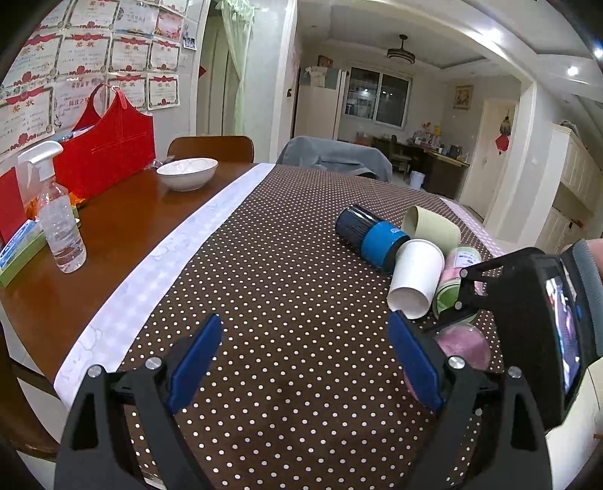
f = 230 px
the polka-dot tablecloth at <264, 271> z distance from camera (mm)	302
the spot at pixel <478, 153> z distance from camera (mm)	2803
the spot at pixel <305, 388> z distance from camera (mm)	176
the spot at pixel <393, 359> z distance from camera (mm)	205
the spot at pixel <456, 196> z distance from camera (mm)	3441
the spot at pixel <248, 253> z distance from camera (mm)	330
